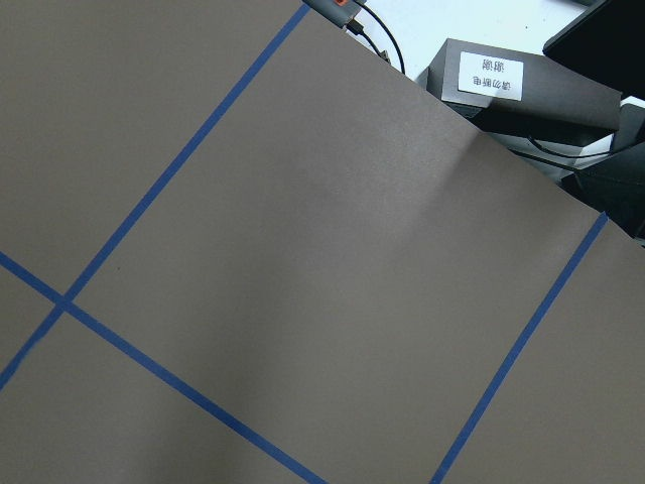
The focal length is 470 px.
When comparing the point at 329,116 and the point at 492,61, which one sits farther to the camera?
the point at 492,61

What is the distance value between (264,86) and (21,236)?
28.5 centimetres

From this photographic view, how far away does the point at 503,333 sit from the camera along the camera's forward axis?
487mm

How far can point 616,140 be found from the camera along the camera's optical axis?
0.63m

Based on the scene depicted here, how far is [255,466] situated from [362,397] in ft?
0.40

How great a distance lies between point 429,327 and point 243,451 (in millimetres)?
222

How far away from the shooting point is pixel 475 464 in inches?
18.45

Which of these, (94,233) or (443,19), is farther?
(443,19)

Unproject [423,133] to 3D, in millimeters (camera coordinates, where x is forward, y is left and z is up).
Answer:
(504, -109, 115)

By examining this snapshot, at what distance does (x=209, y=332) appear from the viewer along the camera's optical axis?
1.507ft

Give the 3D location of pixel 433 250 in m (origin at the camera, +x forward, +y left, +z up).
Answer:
(0.490, -0.117, -0.011)

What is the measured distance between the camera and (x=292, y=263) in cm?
47.5

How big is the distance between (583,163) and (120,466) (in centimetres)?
65.2

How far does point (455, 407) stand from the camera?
1.553 ft

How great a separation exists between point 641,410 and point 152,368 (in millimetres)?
508

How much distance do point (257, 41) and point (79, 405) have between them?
40.8 cm

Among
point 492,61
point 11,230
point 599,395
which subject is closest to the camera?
point 11,230

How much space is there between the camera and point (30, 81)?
1.547ft

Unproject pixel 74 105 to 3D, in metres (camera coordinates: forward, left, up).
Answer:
(0.473, 0.254, 0.137)

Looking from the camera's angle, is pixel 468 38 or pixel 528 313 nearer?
pixel 528 313

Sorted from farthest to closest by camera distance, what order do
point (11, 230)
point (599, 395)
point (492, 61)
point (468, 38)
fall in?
point (468, 38), point (492, 61), point (599, 395), point (11, 230)

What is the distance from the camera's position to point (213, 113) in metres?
0.49

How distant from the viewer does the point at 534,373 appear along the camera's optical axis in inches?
19.10
